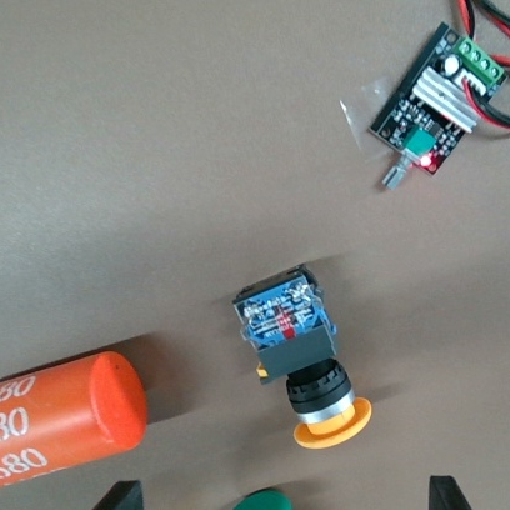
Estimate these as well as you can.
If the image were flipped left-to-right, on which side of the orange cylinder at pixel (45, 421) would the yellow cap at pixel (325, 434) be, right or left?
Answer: left
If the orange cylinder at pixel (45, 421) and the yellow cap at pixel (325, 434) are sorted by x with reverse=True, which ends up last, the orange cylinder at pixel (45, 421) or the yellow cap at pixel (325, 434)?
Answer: the orange cylinder
